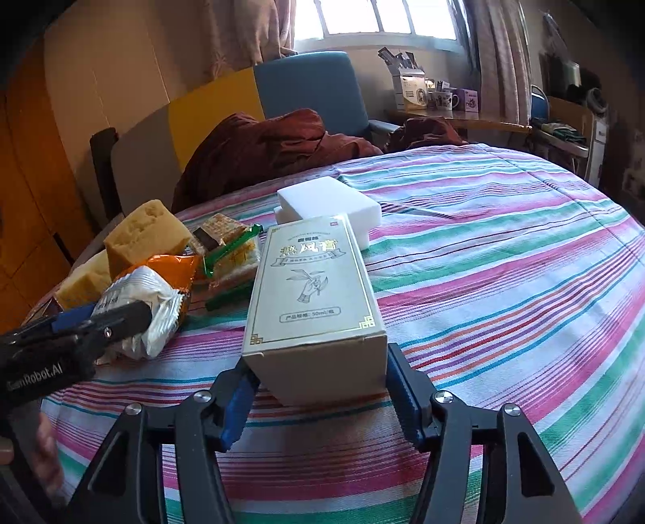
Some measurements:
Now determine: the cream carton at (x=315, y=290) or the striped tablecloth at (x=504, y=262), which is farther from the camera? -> striped tablecloth
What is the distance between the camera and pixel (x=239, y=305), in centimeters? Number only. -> 17.1
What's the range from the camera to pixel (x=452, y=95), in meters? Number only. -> 0.778
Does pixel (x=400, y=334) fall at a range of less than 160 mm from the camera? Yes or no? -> Yes.
